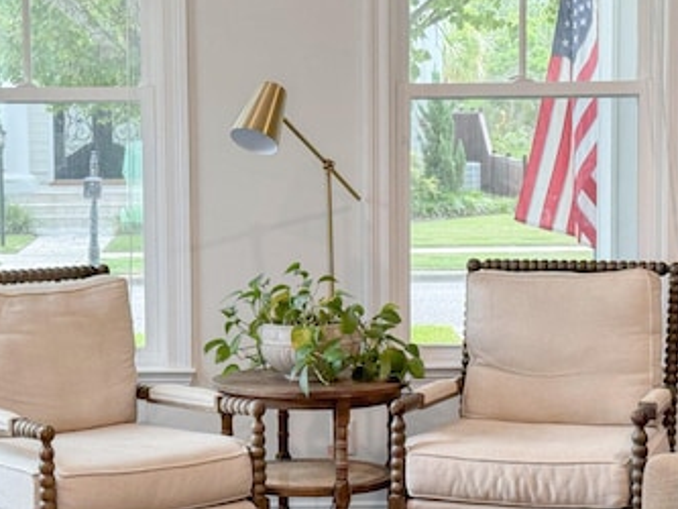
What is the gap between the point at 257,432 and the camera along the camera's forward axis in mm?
4261

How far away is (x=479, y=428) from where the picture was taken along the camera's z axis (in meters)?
4.55

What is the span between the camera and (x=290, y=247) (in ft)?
16.6

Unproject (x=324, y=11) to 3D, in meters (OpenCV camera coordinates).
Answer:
(-0.04, -0.74, 5.02)

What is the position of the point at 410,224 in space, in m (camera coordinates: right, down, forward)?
(0.22, -0.09, 5.14)

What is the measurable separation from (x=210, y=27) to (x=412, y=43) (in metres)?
0.62

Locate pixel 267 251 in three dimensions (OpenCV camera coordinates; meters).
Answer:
(-0.22, -0.01, 5.07)

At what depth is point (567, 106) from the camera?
16.8 feet

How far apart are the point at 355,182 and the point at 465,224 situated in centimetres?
39

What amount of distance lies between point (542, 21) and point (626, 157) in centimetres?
49

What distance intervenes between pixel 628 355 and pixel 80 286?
61.1 inches

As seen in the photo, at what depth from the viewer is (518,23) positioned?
5065mm

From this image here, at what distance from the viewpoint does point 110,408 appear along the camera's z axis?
458 centimetres

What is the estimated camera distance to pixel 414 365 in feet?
15.1

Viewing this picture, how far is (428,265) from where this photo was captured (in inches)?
203

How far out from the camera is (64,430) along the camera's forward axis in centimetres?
449

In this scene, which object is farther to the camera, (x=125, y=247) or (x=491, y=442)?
(x=125, y=247)

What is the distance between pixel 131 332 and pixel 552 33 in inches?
62.3

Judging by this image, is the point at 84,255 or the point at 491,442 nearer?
the point at 491,442

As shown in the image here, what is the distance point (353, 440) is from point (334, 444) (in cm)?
64
